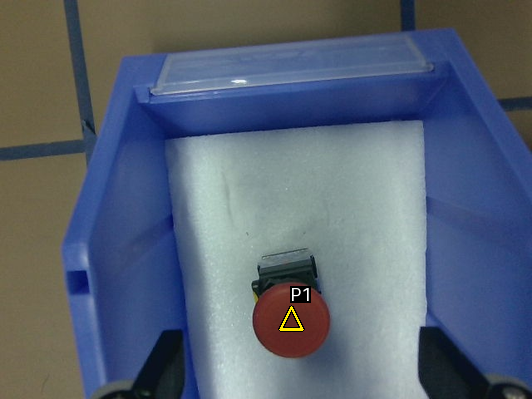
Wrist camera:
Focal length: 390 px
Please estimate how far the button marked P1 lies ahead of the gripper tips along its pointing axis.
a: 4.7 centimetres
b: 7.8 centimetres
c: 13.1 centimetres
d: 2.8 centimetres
d
